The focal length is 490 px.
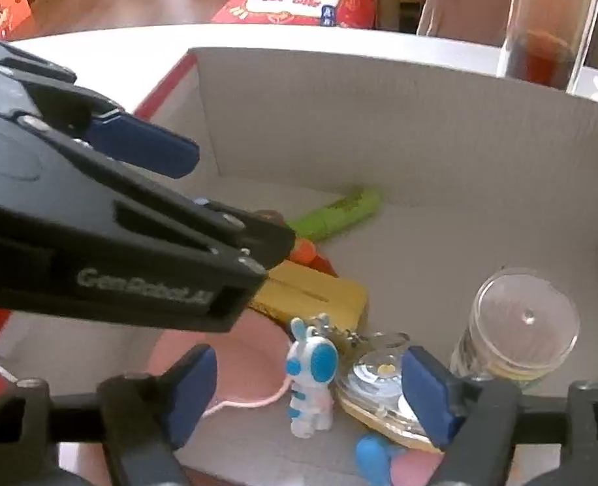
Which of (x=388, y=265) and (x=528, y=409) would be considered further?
(x=388, y=265)

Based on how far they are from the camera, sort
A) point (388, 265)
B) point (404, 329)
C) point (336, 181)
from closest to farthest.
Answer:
1. point (404, 329)
2. point (388, 265)
3. point (336, 181)

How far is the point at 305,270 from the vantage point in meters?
0.252

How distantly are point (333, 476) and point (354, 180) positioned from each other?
0.182 metres

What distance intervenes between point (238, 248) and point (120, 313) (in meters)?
0.041

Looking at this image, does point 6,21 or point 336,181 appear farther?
point 6,21

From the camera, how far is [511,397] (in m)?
0.083

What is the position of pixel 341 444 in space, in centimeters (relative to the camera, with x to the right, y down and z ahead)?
(2.0, 9.7, 22.0)

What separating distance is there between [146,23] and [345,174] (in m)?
2.236

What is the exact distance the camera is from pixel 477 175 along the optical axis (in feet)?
0.910

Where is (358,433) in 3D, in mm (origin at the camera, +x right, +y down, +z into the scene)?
(28, 92, 222)

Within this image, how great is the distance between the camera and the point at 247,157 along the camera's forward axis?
0.323 metres

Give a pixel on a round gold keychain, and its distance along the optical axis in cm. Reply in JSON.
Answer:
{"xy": [380, 388], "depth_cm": 21.1}

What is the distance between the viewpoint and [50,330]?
191 mm

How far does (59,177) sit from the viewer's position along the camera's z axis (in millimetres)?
82

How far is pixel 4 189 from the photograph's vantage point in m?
0.065

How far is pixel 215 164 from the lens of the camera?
12.99 inches

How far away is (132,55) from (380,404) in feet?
1.467
